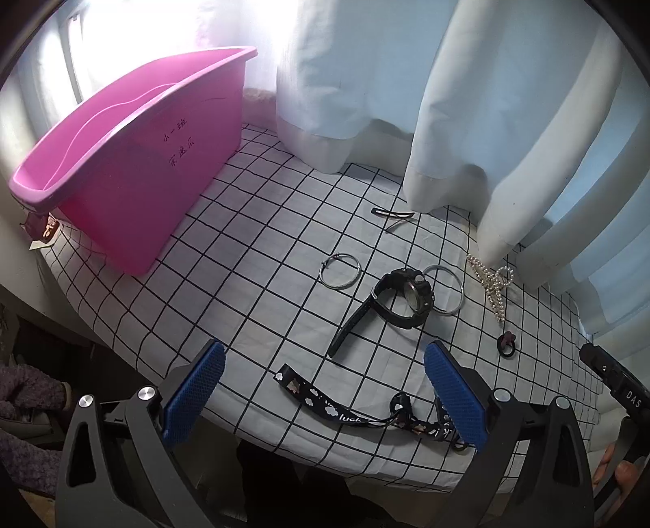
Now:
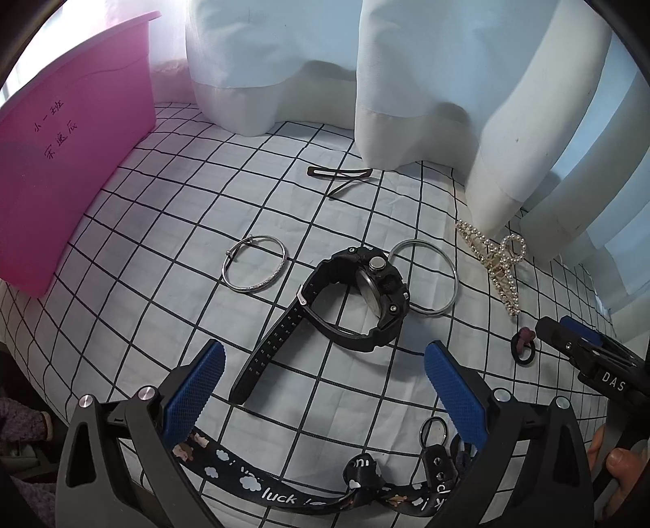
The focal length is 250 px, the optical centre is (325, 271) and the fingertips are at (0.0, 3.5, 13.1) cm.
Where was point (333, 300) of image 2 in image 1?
[387, 299]
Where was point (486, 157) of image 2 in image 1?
[493, 211]
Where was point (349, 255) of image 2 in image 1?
[402, 272]
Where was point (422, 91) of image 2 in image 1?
[455, 157]
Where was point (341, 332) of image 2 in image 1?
[396, 315]
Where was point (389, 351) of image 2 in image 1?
[418, 332]
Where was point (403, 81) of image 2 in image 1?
[443, 154]
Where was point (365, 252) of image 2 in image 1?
[412, 272]
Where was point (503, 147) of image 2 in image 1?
[504, 207]
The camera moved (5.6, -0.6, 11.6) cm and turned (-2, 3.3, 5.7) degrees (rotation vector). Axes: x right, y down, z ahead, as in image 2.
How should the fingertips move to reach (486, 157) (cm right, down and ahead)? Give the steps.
In image 1: (493, 211)
Lens distortion: too large to triangulate
Estimated depth: about 20.3 cm
Right of the camera: about 17.1 cm
Down from the camera: about -12.1 cm
From the fingertips = (right, down, depth) - fingertips = (17.1, -12.1, 20.3) - (0.0, 3.5, 13.1) = (17.1, -15.6, 7.2) cm
If I closed now, would that point be between the fingertips? no
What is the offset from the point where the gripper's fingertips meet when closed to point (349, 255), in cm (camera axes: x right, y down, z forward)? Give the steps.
In image 1: (402, 272)
Lens distortion: too large to triangulate
Estimated depth: about 16.7 cm
Right of the camera = (x - centre x) * depth / focal length = (349 - 325) * 16.7 / 250 = 1.6 cm
Down from the camera = (y - centre y) * depth / focal length = (255 - 271) * 16.7 / 250 = -1.1 cm
From the fingertips = (right, down, depth) - fingertips = (1.6, -1.1, 16.7) - (0.0, 3.5, 13.1) = (1.6, -4.6, 3.6) cm
If I closed now, would that point be between the fingertips? no
